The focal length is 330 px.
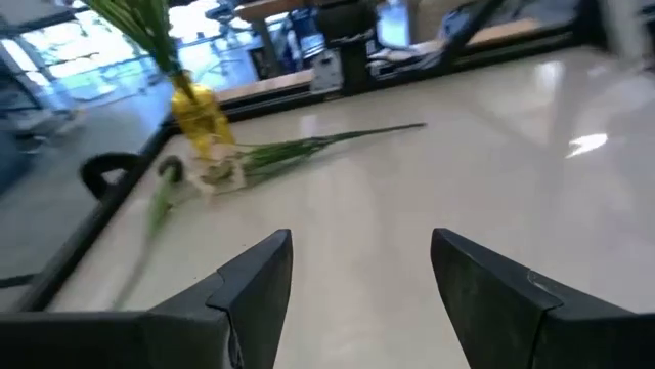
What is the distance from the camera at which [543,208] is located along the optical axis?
11.84 inches

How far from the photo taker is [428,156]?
399mm

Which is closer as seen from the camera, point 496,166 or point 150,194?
point 496,166

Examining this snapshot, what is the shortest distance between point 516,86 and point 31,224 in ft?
9.192

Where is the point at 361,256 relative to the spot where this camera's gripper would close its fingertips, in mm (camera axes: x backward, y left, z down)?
(-194, -18, 44)

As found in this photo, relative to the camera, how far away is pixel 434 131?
43.5 centimetres

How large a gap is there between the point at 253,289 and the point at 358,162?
0.357 meters

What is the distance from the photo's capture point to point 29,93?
3.407 metres

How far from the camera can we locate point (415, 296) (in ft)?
0.857

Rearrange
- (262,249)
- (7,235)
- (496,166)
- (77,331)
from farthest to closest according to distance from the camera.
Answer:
(7,235), (496,166), (262,249), (77,331)

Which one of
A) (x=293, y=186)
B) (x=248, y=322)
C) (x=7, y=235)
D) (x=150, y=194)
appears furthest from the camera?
(x=7, y=235)

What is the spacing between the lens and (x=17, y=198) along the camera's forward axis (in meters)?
2.472

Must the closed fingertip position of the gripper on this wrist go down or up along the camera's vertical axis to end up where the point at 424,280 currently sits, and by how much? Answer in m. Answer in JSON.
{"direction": "down", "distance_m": 0.057}

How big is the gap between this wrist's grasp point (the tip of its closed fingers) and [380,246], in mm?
206

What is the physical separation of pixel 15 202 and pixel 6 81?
1679 millimetres

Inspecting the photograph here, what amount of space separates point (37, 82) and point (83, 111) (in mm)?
748

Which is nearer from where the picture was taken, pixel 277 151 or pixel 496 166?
pixel 496 166

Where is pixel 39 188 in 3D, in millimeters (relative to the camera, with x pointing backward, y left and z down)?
(-2533, 2255, 5)

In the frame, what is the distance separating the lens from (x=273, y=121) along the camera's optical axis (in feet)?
1.855

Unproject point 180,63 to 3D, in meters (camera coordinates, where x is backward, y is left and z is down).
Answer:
(-0.441, 0.201, -0.166)

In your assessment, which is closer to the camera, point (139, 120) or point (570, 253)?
point (570, 253)

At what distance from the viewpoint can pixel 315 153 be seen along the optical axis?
0.454 metres

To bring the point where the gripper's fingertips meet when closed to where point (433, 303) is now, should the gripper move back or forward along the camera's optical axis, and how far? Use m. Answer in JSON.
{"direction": "forward", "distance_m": 0.144}

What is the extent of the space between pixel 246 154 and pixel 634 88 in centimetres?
50.1

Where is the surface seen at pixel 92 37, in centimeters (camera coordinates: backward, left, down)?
(-401.6, 292.2, -183.8)

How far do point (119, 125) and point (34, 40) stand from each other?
5.843 feet

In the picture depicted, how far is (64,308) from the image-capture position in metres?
0.335
